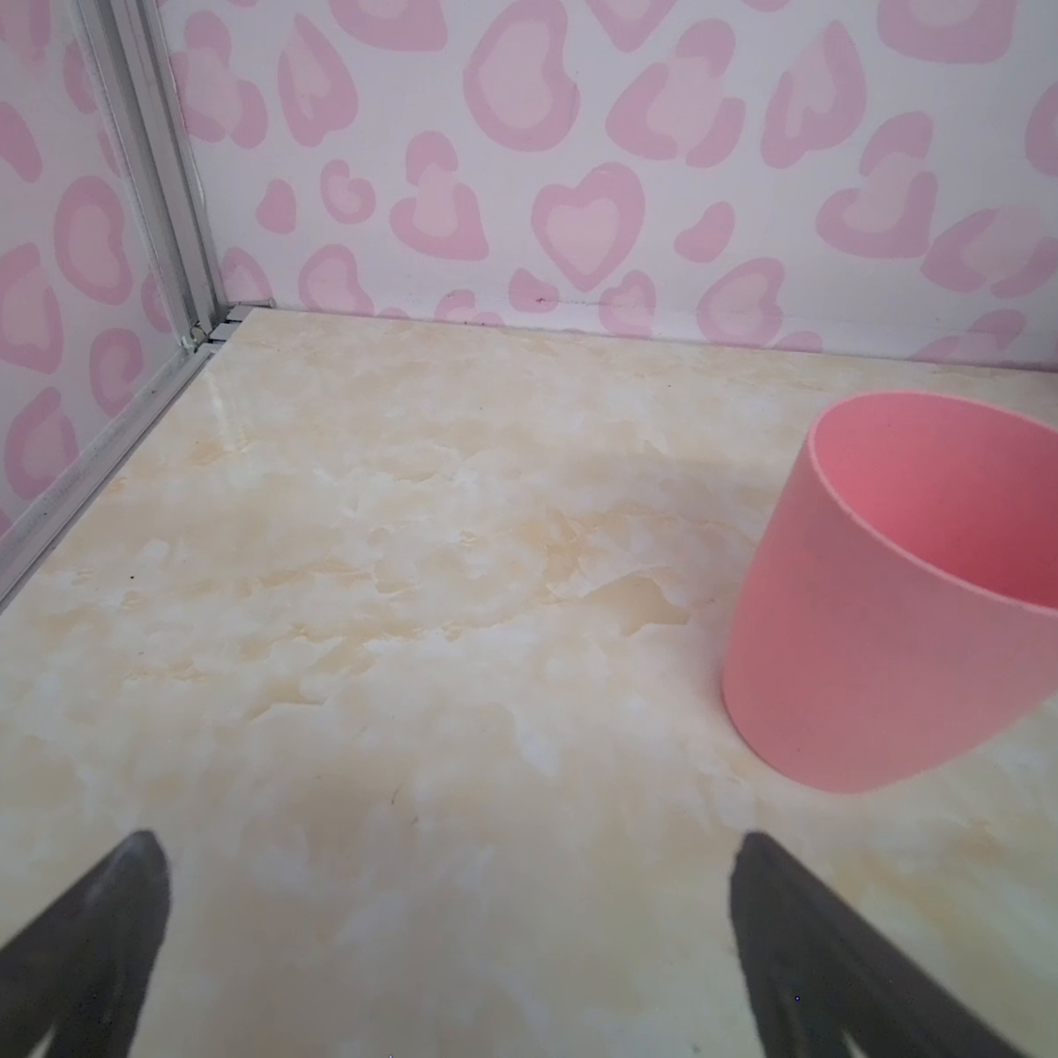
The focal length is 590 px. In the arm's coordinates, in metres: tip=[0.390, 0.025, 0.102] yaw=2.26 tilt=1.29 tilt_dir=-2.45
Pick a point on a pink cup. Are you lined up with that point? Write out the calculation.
Pink cup: pixel (967, 556)
Going straight down, the gripper lands at: (434, 1013)
Offset right in the image ≈ 0.166 m
Offset up in the image ≈ 0.093 m
Image right, in the arm's axes = (cos(yaw), sin(yaw)) = (cos(2.26), sin(2.26)) = (-0.636, 0.772)
Image up, in the arm's axes = (-sin(yaw), cos(yaw)) = (-0.772, -0.636)
Move = offset right * image right + offset up * image up = 0.166 * (-0.636, 0.772) + 0.093 * (-0.772, -0.636) = (-0.177, 0.069) m
Goal = tip + move = (0.390, 0.025) + (-0.177, 0.069) = (0.213, 0.094) m
Length of the move = sqrt((-0.177)^2 + 0.069^2) = 0.190 m
Lined up (within 0.02 m)? 0.190 >= 0.02, so no
